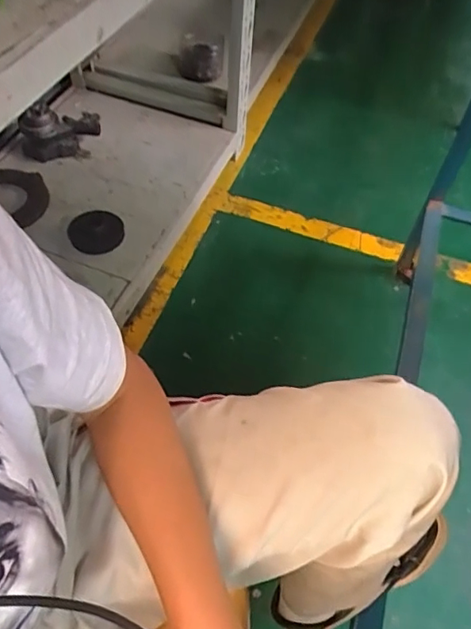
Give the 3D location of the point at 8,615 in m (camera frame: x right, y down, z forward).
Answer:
(-0.133, 0.176, 0.296)

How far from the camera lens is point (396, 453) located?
0.382 meters

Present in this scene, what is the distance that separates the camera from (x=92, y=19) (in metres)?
0.724

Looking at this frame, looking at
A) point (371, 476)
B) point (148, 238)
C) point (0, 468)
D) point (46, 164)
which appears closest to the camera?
point (0, 468)

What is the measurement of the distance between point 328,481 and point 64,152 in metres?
1.319

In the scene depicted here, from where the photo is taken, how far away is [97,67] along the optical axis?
5.163 ft

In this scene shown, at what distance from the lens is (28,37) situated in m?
0.646

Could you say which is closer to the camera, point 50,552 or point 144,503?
point 50,552

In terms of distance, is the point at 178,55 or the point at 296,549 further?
the point at 178,55

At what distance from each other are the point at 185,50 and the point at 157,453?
1513 mm

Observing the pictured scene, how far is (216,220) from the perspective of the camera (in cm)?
142.4

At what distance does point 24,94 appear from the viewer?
61.9 centimetres

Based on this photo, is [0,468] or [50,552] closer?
[0,468]

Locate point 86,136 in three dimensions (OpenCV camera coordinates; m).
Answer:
(-0.424, -0.505, 1.418)

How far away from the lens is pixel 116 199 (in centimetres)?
136.4

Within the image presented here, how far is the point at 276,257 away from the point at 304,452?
101.6 centimetres

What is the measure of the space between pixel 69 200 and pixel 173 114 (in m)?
0.399

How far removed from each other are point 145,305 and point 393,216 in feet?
2.356

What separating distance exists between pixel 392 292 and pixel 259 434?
37.30 inches

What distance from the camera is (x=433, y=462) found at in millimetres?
384

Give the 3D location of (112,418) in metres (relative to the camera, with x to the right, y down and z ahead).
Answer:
(-0.095, 0.081, 0.391)

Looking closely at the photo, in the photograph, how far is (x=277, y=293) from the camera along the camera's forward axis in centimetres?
137.5

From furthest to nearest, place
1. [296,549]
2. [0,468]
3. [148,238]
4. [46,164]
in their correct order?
[46,164] > [148,238] > [296,549] > [0,468]
